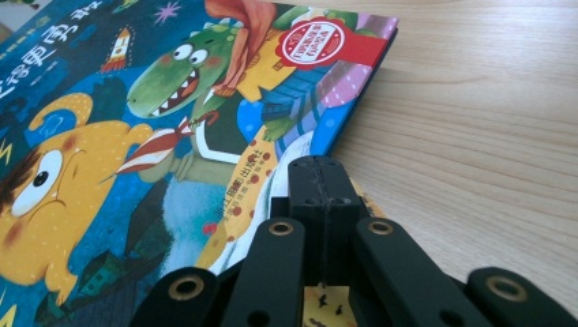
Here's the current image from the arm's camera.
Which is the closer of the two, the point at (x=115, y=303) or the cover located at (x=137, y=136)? the point at (x=115, y=303)
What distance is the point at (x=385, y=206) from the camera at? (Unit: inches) 4.9 in
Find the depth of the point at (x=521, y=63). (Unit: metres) 0.142 m
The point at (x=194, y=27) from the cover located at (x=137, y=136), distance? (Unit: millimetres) 81 mm
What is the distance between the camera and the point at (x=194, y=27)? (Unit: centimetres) 17.4 cm
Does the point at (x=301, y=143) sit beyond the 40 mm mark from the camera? yep
